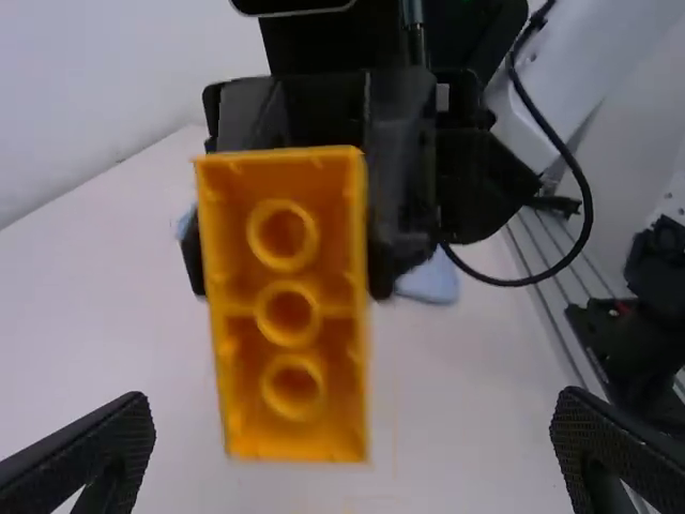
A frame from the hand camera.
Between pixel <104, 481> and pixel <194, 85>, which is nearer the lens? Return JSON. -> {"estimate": "pixel <104, 481>"}
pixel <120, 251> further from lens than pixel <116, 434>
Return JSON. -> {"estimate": true}
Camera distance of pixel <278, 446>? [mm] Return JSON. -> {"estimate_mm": 77}
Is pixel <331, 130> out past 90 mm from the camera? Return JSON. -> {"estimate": true}
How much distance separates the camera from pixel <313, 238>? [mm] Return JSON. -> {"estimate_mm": 74}
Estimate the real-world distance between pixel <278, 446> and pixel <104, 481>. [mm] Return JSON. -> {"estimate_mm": 36}
